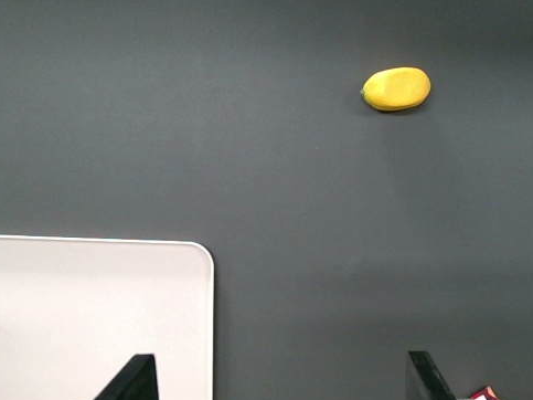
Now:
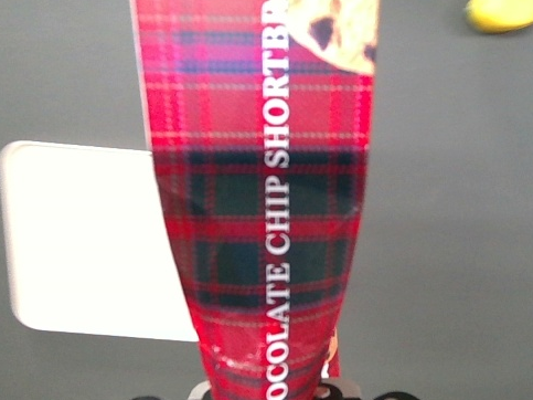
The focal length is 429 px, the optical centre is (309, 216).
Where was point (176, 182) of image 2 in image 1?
moved
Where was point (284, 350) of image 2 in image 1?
moved
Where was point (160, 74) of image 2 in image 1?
moved
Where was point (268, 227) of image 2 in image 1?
out of view
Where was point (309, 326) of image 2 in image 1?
moved
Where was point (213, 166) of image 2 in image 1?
moved
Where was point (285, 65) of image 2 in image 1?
out of view
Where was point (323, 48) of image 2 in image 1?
moved
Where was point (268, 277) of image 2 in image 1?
moved
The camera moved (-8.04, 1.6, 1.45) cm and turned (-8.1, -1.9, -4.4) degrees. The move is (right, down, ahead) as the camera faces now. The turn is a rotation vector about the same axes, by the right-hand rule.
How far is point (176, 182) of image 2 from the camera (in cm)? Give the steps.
Same point in image 1: it moved, so can't triangulate
Depth ≈ 6.7 cm
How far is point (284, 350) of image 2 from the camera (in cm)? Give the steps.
Same point in image 1: it moved, so can't triangulate
Depth ≈ 7.7 cm
